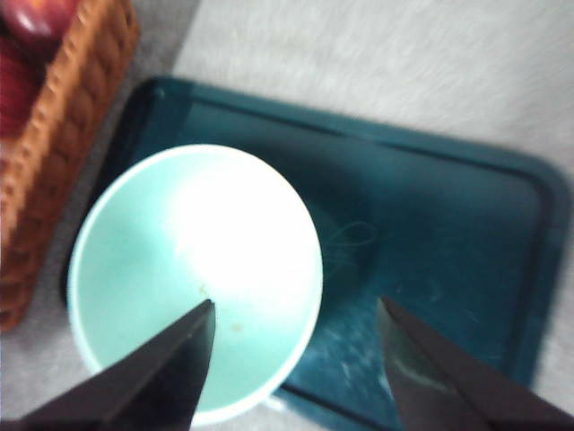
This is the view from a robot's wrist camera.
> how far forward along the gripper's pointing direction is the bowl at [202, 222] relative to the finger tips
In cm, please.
11.2 cm
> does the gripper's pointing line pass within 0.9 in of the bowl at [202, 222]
no
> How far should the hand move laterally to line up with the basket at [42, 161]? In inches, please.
left: 5.3 in
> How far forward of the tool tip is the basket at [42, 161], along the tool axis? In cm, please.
11.0 cm
